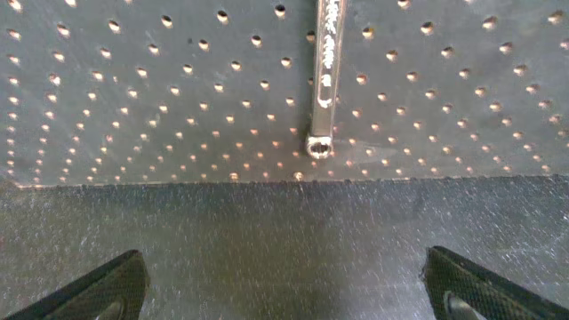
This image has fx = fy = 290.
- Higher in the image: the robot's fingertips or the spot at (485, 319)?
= the robot's fingertips
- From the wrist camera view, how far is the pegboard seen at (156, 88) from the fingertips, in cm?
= 12.5
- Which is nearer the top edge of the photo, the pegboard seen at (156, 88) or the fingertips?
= the pegboard seen at (156, 88)
